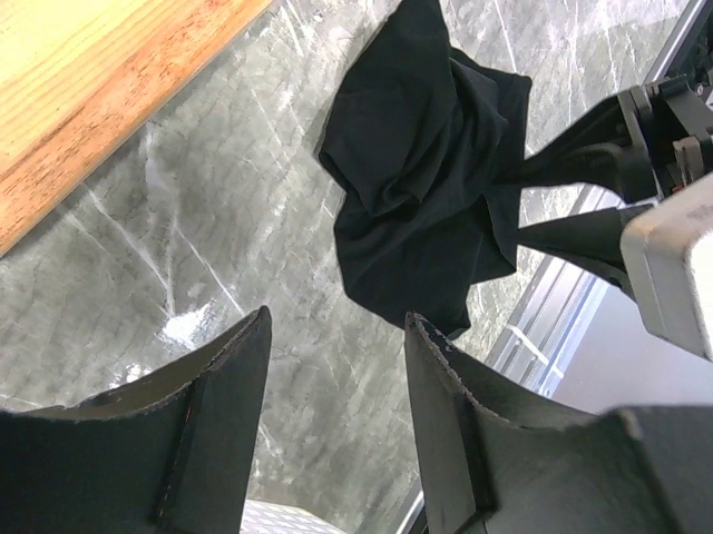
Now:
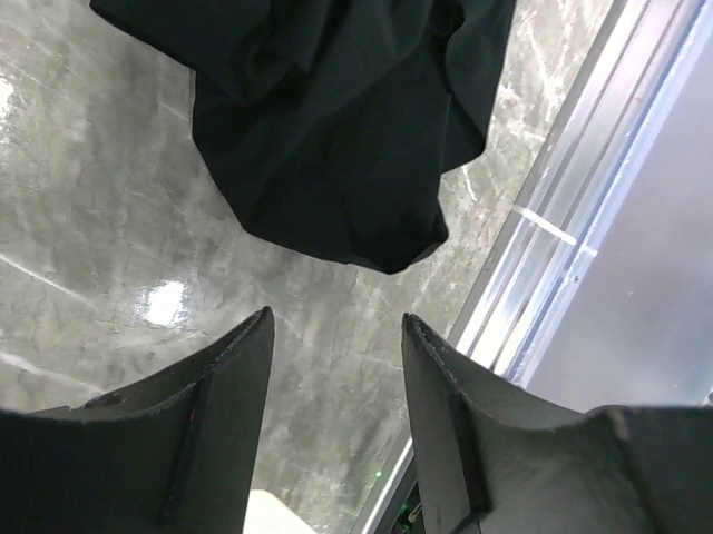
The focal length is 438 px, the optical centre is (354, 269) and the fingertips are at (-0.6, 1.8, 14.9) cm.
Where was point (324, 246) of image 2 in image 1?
[389, 314]
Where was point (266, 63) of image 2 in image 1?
[395, 194]
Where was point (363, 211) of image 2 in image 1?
[417, 298]
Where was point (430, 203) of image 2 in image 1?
[461, 300]
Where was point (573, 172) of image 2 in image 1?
[547, 309]
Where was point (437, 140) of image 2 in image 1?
[471, 260]
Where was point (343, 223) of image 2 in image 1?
[406, 301]
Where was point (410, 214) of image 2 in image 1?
[447, 305]
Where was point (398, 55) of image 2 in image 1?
[465, 204]
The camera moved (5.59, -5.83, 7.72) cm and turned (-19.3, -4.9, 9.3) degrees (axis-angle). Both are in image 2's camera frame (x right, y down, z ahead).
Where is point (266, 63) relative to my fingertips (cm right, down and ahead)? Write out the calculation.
Match in image 1: (395, 194)
Lens distortion: small
Corrected for the turn = (395, 194) rotated by (19.3, 4.9, -9.3) degrees = (414, 14)
Parallax in x = 414 - 266 = 148 px
Pixels from centre = 414 - 354 = 60 px
Depth = (focal length * move right - pixels from centre * move ahead) / parallax = (438 * 5.59 - 60 * 7.72) / 148 = (2448.42 - 463.2) / 148 = 1985.22 / 148 = 13.4 cm
Right of the camera = (x - centre x) * depth / focal length = (266 - 354) * 13.4 / 438 = -2.7 cm
Down from the camera = (y - centre y) * depth / focal length = (63 - 269) * 13.4 / 438 = -6.3 cm
Offset = (right, down, depth) - fingertips = (-2.7, -6.3, 13.4) - (-0.6, 1.8, 14.9) = (-2.1, -8.1, -1.5) cm
Between the fingers? no
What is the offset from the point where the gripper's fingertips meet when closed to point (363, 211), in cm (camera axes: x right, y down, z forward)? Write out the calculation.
Match in image 1: (417, 298)
Lens distortion: small
Corrected for the turn = (417, 298) rotated by (19.3, 4.9, -9.3) degrees = (451, 133)
Parallax in x = 451 - 363 = 88 px
Pixels from centre = 451 - 354 = 97 px
Depth = (focal length * move right - pixels from centre * move ahead) / parallax = (438 * 5.59 - 97 * 7.72) / 88 = (2448.42 - 748.84) / 88 = 1699.58 / 88 = 19.3 cm
Right of the camera = (x - centre x) * depth / focal length = (363 - 354) * 19.3 / 438 = 0.4 cm
Down from the camera = (y - centre y) * depth / focal length = (211 - 269) * 19.3 / 438 = -2.6 cm
Offset = (right, down, depth) - fingertips = (0.4, -2.6, 19.3) - (-0.6, 1.8, 14.9) = (1.0, -4.4, 4.4) cm
Between the fingers? no
